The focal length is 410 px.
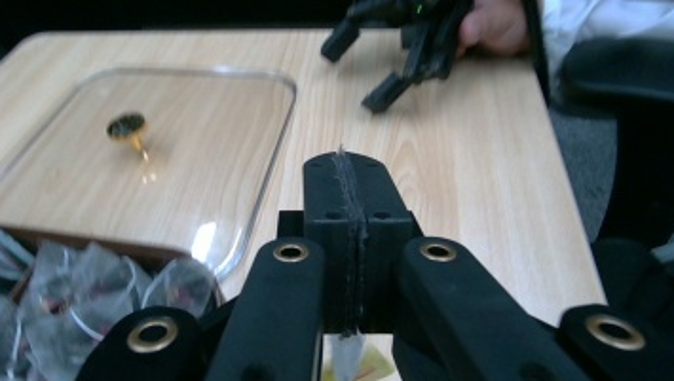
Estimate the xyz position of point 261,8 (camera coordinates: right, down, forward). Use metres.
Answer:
(-0.153, -0.365, 0.825)

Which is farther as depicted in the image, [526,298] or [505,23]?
[505,23]

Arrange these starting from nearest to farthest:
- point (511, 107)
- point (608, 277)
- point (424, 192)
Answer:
1. point (424, 192)
2. point (608, 277)
3. point (511, 107)

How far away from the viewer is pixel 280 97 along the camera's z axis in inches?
15.89

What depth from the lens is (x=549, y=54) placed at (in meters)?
0.407

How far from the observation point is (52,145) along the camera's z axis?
376mm

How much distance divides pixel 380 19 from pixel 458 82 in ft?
0.314

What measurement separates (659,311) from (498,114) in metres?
0.197

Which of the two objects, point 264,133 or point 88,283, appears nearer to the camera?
point 88,283

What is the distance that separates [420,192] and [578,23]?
0.781 feet

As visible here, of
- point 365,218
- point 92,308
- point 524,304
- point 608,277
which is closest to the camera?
point 365,218

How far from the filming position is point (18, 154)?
0.369 m

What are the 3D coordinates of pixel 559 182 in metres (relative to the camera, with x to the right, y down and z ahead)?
(0.167, -0.006, 0.320)

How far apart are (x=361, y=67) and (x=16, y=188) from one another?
34.1 centimetres

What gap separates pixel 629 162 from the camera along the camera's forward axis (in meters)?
0.404

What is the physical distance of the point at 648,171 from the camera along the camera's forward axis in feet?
1.313

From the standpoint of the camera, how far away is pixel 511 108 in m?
0.377

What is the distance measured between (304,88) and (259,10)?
507mm

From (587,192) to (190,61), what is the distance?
104.3 centimetres

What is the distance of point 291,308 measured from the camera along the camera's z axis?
0.208ft

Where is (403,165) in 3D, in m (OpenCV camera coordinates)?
(0.053, -0.020, 0.339)

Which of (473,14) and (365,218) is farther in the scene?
(473,14)

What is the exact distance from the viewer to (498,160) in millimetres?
338
